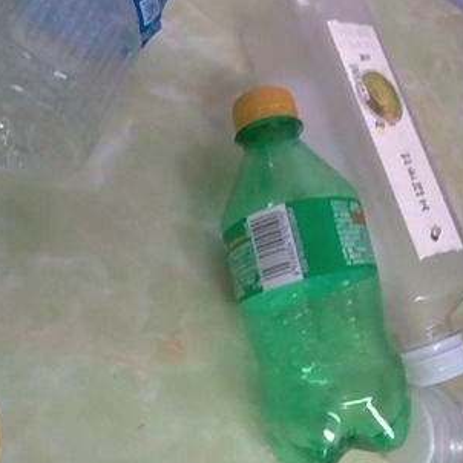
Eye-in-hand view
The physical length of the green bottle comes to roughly 6.1 in.
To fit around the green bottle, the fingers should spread 2.2 in.
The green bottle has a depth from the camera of 9.0 in.
